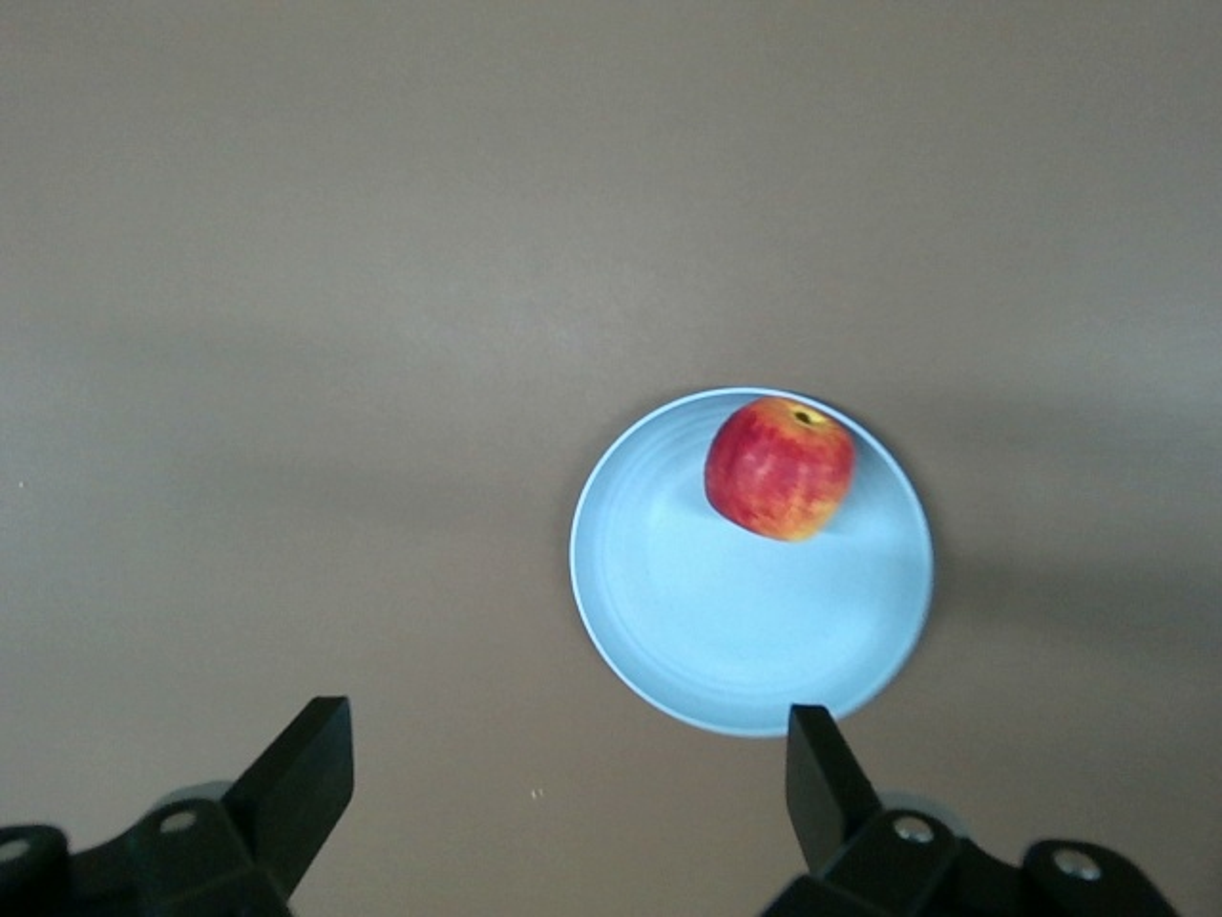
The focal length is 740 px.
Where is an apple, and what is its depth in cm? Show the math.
Position in the image: (779, 467)
Edge pixels: (717, 438), (843, 501)
Size in pixels = sqrt((843 - 717)^2 + (501 - 438)^2) = 141 px
True size: about 6.9 cm
Distance from the camera = focal length * true size / size in pixels = 740 * 6.9 / 141 = 36.2 cm
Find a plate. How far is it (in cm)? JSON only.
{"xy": [726, 642], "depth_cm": 44.1}
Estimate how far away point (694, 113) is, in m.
0.414
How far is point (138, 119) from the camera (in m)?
0.496
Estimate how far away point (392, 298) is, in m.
0.470
